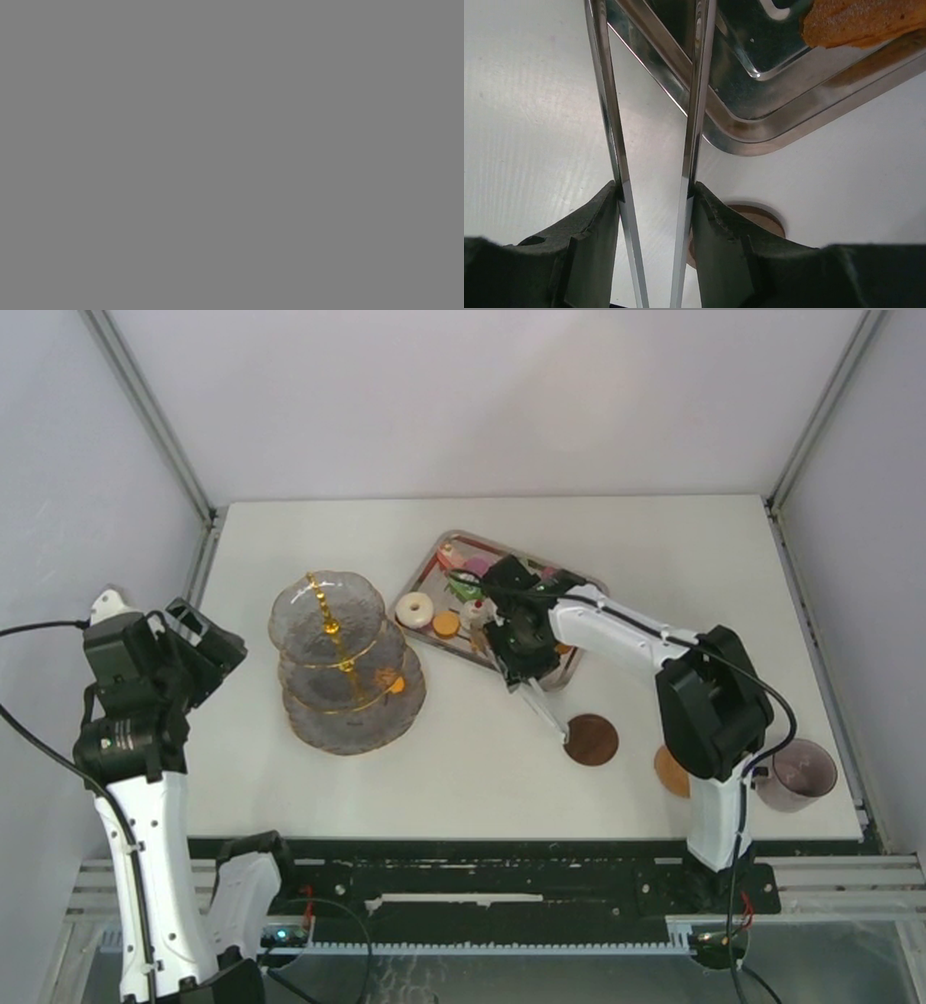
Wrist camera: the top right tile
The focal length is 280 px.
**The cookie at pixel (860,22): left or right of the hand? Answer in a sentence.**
With respect to the fingers, the cookie at pixel (860,22) is located on the right.

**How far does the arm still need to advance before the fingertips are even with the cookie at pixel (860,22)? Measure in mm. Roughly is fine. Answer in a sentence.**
The axial distance from the jaws to the cookie at pixel (860,22) is 44mm.

